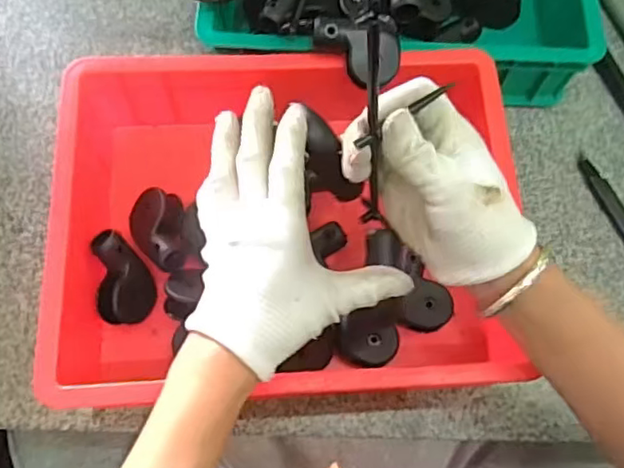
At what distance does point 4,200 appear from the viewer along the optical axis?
0.51 m

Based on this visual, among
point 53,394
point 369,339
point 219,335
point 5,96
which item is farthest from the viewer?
point 5,96

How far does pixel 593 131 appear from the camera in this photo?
559mm

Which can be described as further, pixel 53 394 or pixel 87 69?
pixel 87 69

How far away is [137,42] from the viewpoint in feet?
1.88

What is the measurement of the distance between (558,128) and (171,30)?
1.249 feet

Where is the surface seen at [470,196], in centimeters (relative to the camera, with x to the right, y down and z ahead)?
(8.5, -2.0, 32.2)

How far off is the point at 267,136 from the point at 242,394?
0.501 feet

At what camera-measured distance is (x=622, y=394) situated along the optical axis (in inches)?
13.31

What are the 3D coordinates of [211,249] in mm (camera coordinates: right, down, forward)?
(-61, 10, 366)

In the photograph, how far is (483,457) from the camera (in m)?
0.58

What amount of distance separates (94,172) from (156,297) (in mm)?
113

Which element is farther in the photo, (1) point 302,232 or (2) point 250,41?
(2) point 250,41

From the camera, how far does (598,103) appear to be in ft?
1.87

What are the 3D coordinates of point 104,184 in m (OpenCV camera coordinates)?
(-0.174, -0.042, 0.500)

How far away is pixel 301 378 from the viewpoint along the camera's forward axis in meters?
0.42

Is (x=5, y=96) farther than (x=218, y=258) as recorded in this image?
Yes

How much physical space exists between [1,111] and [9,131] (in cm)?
2.2

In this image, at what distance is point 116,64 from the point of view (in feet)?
1.54

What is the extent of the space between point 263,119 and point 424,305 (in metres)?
0.20

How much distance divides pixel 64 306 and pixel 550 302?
314mm

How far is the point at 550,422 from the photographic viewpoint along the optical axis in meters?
0.47

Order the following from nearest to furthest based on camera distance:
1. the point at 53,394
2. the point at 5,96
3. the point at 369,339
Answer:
the point at 53,394
the point at 369,339
the point at 5,96
